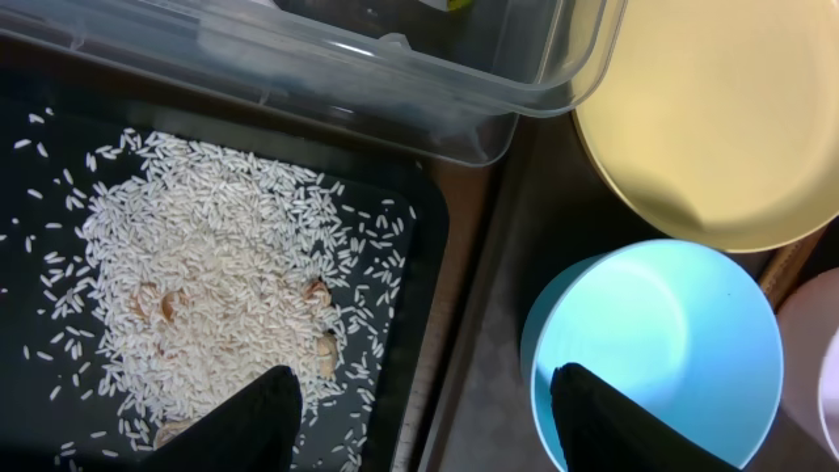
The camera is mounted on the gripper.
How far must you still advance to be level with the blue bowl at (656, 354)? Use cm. 10.8 cm
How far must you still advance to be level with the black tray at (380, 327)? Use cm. 10.1 cm
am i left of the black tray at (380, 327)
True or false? False
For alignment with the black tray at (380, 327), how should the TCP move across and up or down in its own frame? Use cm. Left 2.0 cm, down 6.3 cm
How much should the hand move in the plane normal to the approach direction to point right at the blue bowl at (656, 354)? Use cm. Right 12.8 cm, down 8.7 cm
